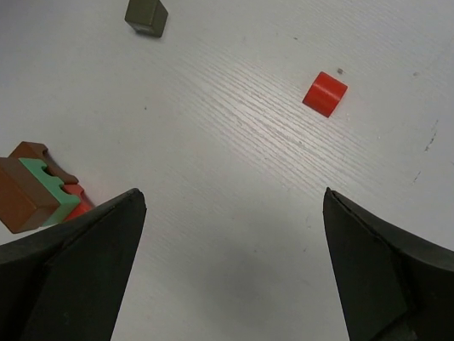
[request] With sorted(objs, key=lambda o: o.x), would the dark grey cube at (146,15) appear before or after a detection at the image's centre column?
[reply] before
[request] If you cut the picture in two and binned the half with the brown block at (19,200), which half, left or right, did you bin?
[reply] left
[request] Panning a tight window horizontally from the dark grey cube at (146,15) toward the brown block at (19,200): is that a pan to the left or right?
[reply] left
